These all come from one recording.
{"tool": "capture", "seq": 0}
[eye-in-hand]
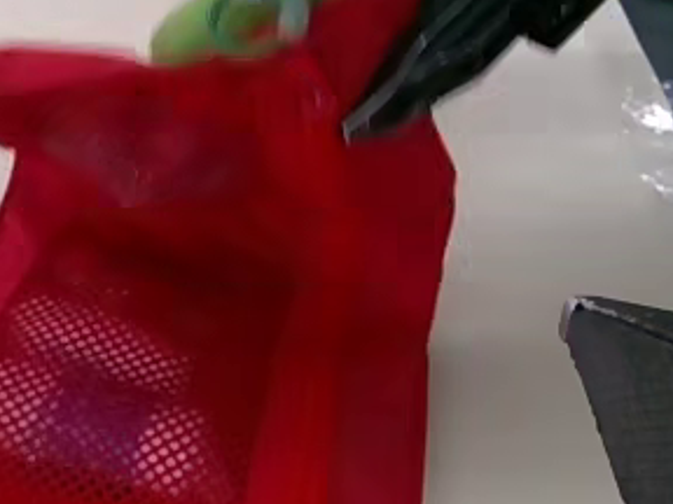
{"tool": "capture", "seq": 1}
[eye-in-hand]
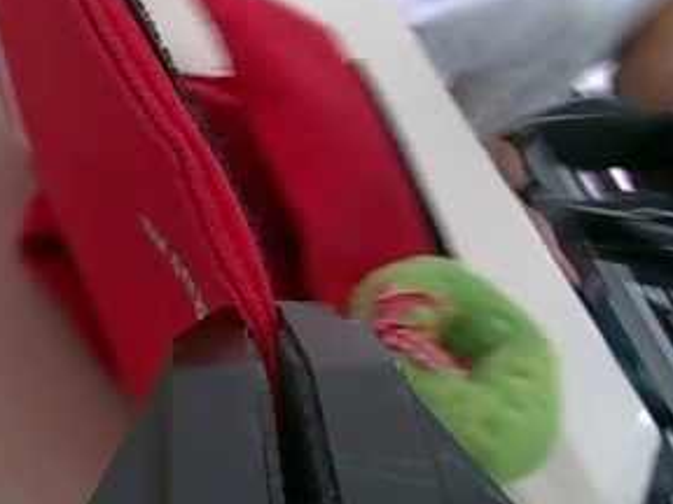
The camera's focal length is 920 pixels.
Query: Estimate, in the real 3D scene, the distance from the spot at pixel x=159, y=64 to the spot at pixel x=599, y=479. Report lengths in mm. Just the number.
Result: 528
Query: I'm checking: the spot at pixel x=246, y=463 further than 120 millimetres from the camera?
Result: no
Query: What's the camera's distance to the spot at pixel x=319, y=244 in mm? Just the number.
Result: 256
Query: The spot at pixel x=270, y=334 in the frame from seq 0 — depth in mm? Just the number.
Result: 309
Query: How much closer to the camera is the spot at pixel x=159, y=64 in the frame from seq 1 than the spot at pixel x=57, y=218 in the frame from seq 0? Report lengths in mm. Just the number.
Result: 233
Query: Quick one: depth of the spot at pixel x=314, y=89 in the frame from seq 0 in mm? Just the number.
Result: 230
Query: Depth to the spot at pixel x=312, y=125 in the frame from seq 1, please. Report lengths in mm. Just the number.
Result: 267
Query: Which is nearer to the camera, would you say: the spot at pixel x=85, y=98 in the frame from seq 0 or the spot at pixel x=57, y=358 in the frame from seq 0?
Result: spot at pixel x=85, y=98 in the frame from seq 0
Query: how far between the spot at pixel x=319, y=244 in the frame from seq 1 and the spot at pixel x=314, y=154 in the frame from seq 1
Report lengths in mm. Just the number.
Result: 27
